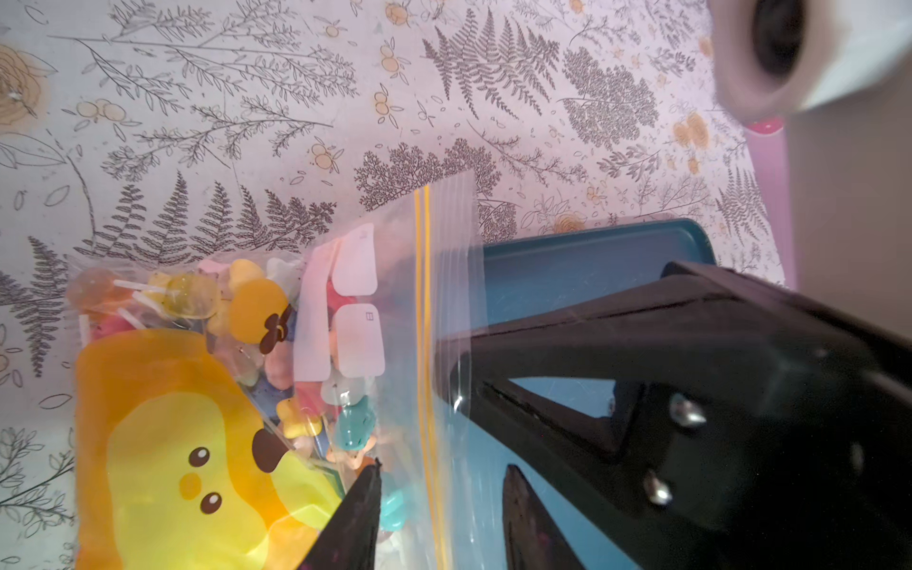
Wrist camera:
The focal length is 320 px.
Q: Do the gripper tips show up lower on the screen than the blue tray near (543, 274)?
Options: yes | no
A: yes
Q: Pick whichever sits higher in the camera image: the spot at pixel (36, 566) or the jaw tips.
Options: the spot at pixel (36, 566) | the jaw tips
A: the jaw tips
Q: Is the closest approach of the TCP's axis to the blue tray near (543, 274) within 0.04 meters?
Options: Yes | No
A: No
